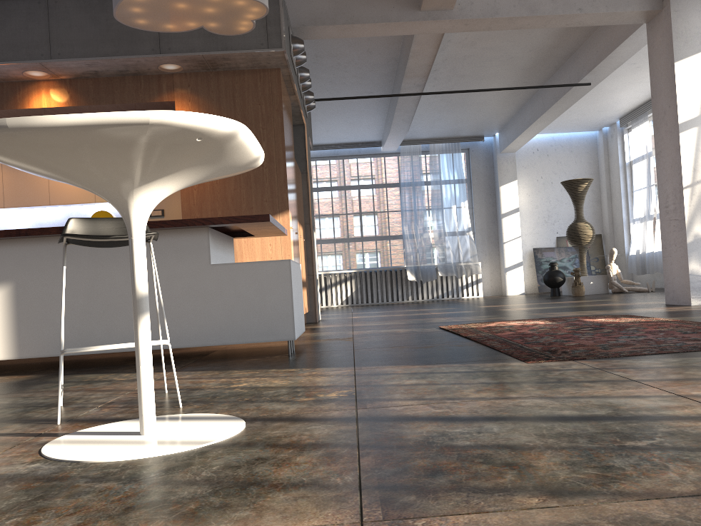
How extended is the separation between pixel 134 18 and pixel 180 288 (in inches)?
90.1

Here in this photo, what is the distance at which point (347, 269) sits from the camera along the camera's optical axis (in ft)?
51.5

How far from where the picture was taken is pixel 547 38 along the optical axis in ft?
30.9

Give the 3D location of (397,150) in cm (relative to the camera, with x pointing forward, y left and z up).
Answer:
(1585, -119, 280)

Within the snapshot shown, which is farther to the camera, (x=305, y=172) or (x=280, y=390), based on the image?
(x=305, y=172)

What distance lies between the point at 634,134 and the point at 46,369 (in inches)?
525

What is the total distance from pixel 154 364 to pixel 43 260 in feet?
3.31

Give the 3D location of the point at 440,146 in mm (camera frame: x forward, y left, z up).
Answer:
(15674, -2239, 2884)

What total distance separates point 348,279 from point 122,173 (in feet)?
44.2

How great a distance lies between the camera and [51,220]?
724 cm

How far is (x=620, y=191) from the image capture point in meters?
14.9

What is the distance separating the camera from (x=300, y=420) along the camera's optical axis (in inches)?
84.8

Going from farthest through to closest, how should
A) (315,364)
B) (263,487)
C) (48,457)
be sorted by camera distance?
(315,364)
(48,457)
(263,487)

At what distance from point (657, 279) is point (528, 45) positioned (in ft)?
21.9

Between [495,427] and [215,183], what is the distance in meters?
5.12

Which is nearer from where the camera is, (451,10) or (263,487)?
(263,487)

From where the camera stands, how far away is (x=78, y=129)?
1725mm

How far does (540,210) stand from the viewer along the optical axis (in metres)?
15.8

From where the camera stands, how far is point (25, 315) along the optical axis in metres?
4.31

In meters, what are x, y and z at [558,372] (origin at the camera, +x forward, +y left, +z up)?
(2.78, -0.93, -0.49)

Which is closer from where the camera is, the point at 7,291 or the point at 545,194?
the point at 7,291

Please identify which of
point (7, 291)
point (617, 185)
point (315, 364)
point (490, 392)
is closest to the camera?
point (490, 392)

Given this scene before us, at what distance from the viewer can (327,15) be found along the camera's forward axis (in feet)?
23.3
